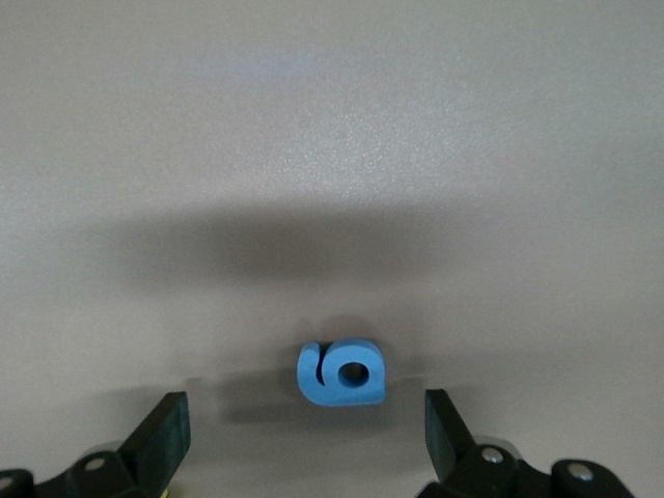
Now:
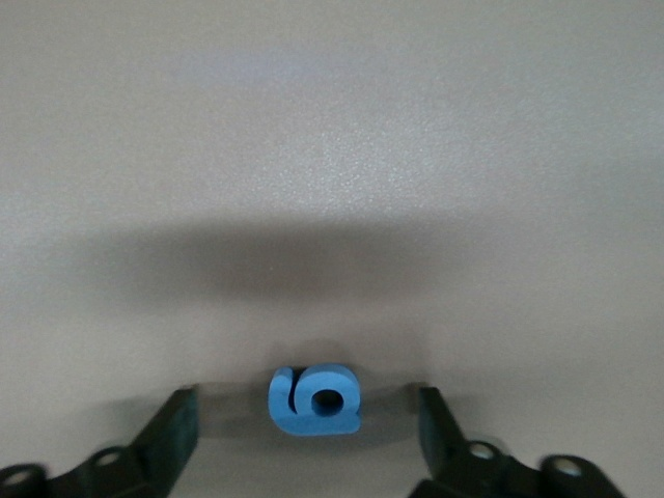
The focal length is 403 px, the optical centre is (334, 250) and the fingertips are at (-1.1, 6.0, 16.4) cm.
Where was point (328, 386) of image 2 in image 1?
[353, 359]
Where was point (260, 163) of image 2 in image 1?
[286, 145]
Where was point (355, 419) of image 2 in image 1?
[380, 390]
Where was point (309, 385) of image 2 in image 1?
[336, 358]
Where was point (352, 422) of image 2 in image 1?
[377, 393]
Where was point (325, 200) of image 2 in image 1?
[349, 181]
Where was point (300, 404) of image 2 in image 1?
[327, 376]
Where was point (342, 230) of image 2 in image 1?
[366, 210]
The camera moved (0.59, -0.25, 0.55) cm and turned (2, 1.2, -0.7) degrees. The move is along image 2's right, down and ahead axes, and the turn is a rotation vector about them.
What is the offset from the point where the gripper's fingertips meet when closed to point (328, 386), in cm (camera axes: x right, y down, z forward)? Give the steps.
Match in image 1: (353, 359)
Lens distortion: small
With the camera's turn undone = (353, 359) rotated by (-2, -1.2, 0.7) degrees = (343, 374)
Shift in x = 343 - 328 = 15 px
Pixels from centre = 343 - 334 = 9 px
Depth = (focal length * move right - pixels from centre * move ahead) / shift = (403 * 0.59 - 9 * 0.55) / 15 = (237.77 - 4.95) / 15 = 232.82 / 15 = 15.5 cm
Right of the camera = (x - centre x) * depth / focal length = (328 - 334) * 15.5 / 403 = -0.2 cm
Down from the camera = (y - centre y) * depth / focal length = (386 - 250) * 15.5 / 403 = 5.2 cm
Offset = (right, down, depth) - fingertips = (-0.2, 5.2, 15.5) - (-1.1, 6.0, 16.4) = (0.9, -0.8, -0.9) cm
Is that point where the fingertips would close? yes
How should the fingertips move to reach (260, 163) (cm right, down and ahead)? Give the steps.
Match in image 1: (286, 145)
Lens distortion: small
With the camera's turn undone = (286, 145) rotated by (-2, -1.2, 0.7) degrees = (279, 159)
Shift in x = 279 - 260 = 19 px
Pixels from centre = 279 - 334 = -55 px
Depth = (focal length * move right - pixels from centre * move ahead) / shift = (403 * 0.59 - (-55) * 0.55) / 19 = (237.77 - (-30.25)) / 19 = 268.02 / 19 = 14.1 cm
Right of the camera = (x - centre x) * depth / focal length = (260 - 334) * 14.1 / 403 = -2.6 cm
Down from the camera = (y - centre y) * depth / focal length = (163 - 250) * 14.1 / 403 = -3.0 cm
Offset = (right, down, depth) - fingertips = (-2.6, -3.0, 14.1) - (-1.1, 6.0, 16.4) = (-1.5, -9.0, -2.3) cm
Is that point where the fingertips would close? no
